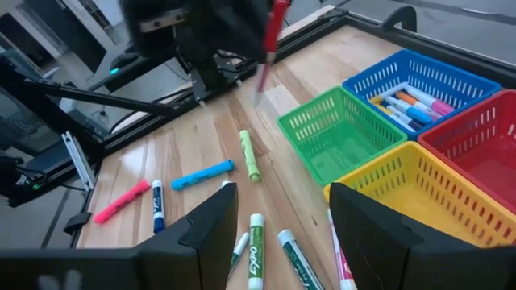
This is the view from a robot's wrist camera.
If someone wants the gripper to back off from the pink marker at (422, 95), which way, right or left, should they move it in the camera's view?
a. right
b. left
b.
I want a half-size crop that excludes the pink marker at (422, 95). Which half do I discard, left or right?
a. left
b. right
b.
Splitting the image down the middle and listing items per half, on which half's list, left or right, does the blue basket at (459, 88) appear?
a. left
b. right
b.
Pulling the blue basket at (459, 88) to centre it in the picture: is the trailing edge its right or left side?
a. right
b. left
a.
